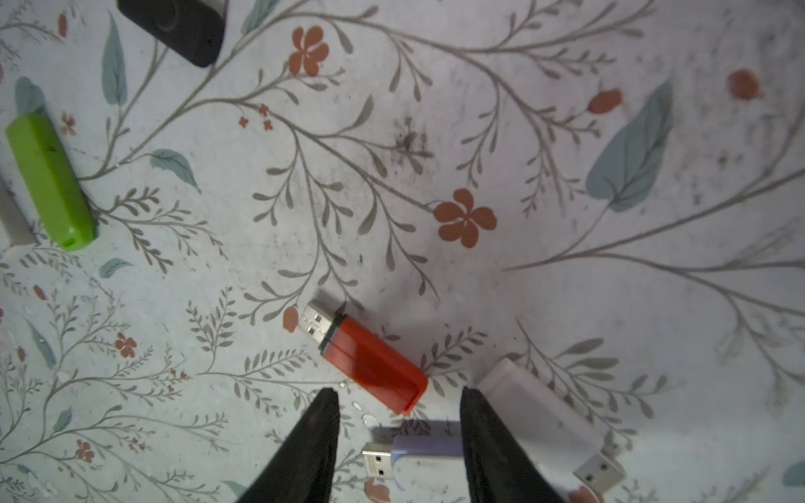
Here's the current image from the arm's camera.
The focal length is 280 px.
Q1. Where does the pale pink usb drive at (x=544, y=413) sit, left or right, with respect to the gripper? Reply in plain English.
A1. I'm going with right.

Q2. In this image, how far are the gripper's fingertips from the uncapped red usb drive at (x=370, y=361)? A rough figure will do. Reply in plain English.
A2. Looks like 2 centimetres.

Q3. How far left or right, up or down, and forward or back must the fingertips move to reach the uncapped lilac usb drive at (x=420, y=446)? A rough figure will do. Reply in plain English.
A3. To get to the uncapped lilac usb drive at (x=420, y=446): 1 centimetre right, 2 centimetres down and 0 centimetres forward.

